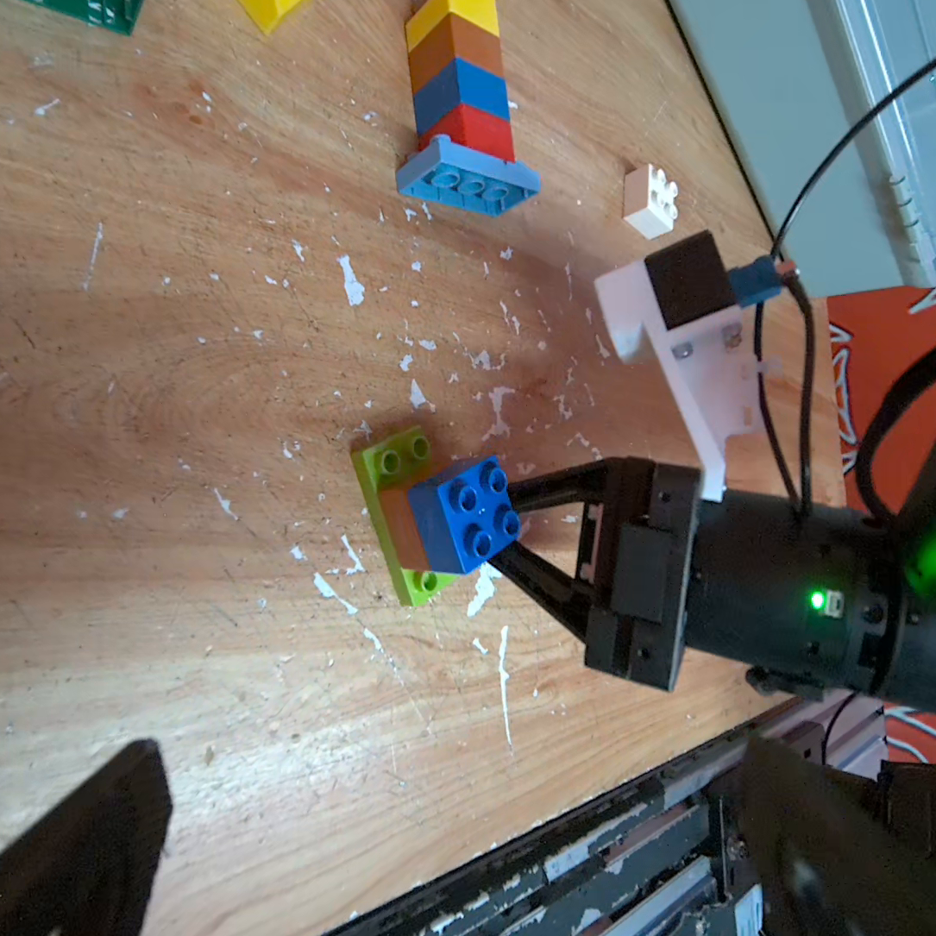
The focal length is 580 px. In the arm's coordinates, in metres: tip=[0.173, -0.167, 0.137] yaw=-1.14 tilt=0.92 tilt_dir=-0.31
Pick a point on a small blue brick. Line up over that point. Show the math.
Small blue brick: pixel (459, 503)
Spot straight below the gripper: (194, 654)
Error right in the picture ≈ 0.077 m
Error up in the picture ≈ 0.046 m
Picture right, in the arm's axes = (cos(yaw), sin(yaw)) = (cos(-1.14), sin(-1.14)) = (0.418, -0.909)
Picture up, in the arm's axes = (-sin(yaw), cos(yaw)) = (0.909, 0.418)
Move = error right * picture right + error up * picture up = 0.077 * (0.418, -0.909) + 0.046 * (0.909, 0.418) = (0.074, -0.051) m
Goal = tip + move = (0.173, -0.167) + (0.074, -0.051) = (0.247, -0.218) m
Length of the move = sqrt(0.074^2 + (-0.051)^2) = 0.090 m
Lined up before the move (within 0.02 m)? 0.090 >= 0.02, so no
